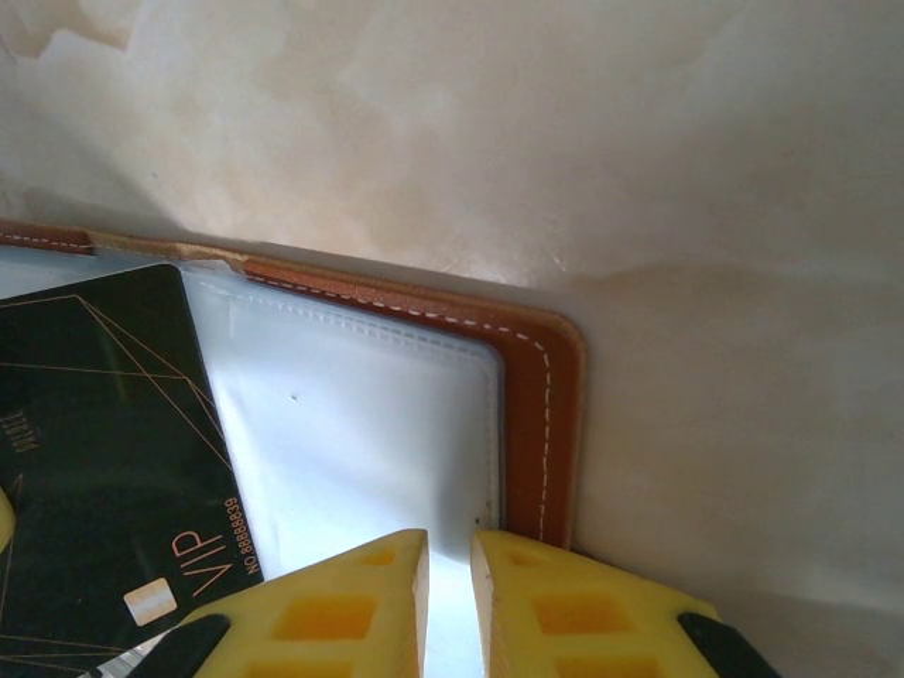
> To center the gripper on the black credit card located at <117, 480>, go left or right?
Left
